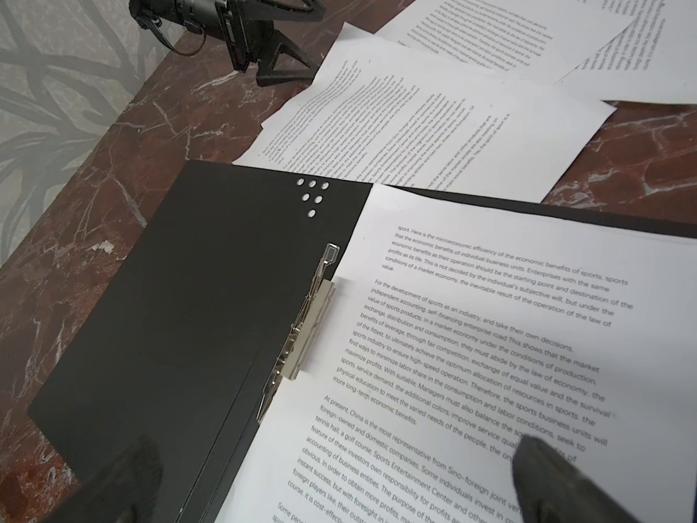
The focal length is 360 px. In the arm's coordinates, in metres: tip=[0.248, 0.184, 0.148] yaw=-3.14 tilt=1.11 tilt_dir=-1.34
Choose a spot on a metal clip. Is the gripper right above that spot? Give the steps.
Metal clip: at (323, 288)
Going straight down, the gripper lands at: (432, 481)
Offset right in the picture: about -0.058 m
Offset up in the picture: about 0.113 m
Picture right, in the arm's axes = (cos(yaw), sin(yaw)) = (cos(-3.14), sin(-3.14)) = (-1.000, -0.002)
Picture up, in the arm's axes = (-sin(yaw), cos(yaw)) = (0.002, -1.000)
Move = offset right * picture right + offset up * picture up = -0.058 * (-1.000, -0.002) + 0.113 * (0.002, -1.000) = (0.058, -0.113) m
Goal = tip + move = (0.248, 0.184) + (0.058, -0.113) = (0.306, 0.071) m
Distance to move = sqrt(0.058^2 + (-0.113)^2) = 0.127 m
Lined up (within 0.02 m)? 0.127 >= 0.02, so no
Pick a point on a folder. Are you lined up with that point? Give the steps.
Folder: at (199, 328)
Going straight down, the gripper lands at: (432, 481)
Offset right in the picture: about -0.188 m
Offset up in the picture: about 0.114 m
Picture right, in the arm's axes = (cos(yaw), sin(yaw)) = (cos(-3.14), sin(-3.14)) = (-1.000, -0.002)
Picture up, in the arm's axes = (-sin(yaw), cos(yaw)) = (0.002, -1.000)
Move = offset right * picture right + offset up * picture up = -0.188 * (-1.000, -0.002) + 0.114 * (0.002, -1.000) = (0.188, -0.114) m
Goal = tip + move = (0.248, 0.184) + (0.188, -0.114) = (0.436, 0.070) m
Distance to move = sqrt(0.188^2 + (-0.114)^2) = 0.220 m
Lined up (within 0.02 m)? 0.220 >= 0.02, so no
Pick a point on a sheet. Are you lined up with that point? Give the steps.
Sheet: at (503, 326)
Going straight down, the gripper lands at: (432, 481)
Offset right in the picture: about 0.054 m
Offset up in the picture: about 0.075 m
Picture right, in the arm's axes = (cos(yaw), sin(yaw)) = (cos(-3.14), sin(-3.14)) = (-1.000, -0.002)
Picture up, in the arm's axes = (-sin(yaw), cos(yaw)) = (0.002, -1.000)
Move = offset right * picture right + offset up * picture up = 0.054 * (-1.000, -0.002) + 0.075 * (0.002, -1.000) = (-0.054, -0.075) m
Goal = tip + move = (0.248, 0.184) + (-0.054, -0.075) = (0.194, 0.109) m
Distance to move = sqrt((-0.054)^2 + (-0.075)^2) = 0.092 m
Lined up (within 0.02 m)? 0.092 >= 0.02, so no
